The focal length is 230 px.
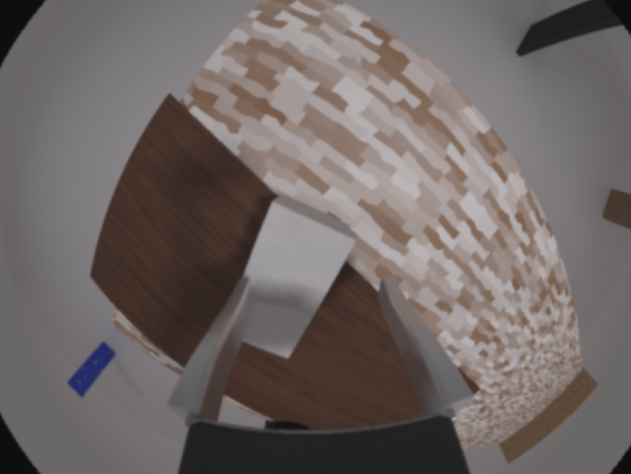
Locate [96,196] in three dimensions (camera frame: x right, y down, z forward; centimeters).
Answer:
(-150.2, -28.1, 103.9)

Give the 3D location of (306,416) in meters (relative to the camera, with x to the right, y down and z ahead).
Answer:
(-0.018, 0.293, 0.295)

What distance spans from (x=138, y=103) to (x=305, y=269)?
147.3cm

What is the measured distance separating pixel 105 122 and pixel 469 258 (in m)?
1.829

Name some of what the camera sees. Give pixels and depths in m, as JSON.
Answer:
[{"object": "box", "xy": [293, 272], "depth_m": 0.163}]

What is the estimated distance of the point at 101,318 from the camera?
1.368m

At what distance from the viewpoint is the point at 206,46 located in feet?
2.628

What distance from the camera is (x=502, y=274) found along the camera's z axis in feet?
0.703

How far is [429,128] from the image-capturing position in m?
0.172

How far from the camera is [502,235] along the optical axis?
0.199m

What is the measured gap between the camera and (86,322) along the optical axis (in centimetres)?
141.9

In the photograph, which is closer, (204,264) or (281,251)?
(281,251)

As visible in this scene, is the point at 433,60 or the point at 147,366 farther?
the point at 147,366

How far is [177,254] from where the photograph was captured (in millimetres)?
210

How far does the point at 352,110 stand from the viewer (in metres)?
0.170

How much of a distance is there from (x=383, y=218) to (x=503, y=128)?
135.2 centimetres

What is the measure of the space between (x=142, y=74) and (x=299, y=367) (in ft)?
5.227
